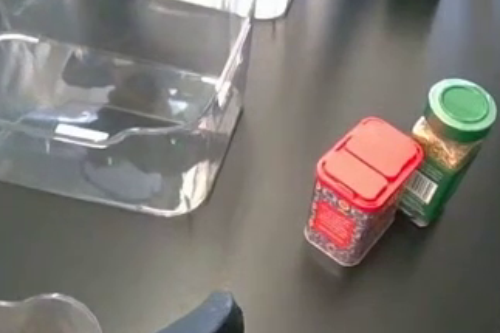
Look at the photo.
If sunlight bounced off a mirror at the green-lidded jar and landed on the red-topped block at <359, 186>, which way in the frame would the reflected light travel, right or left? left
From the camera's perspective, is 'to the left of the green-lidded jar' a wrong description of where the red-topped block at <359, 186> is? no
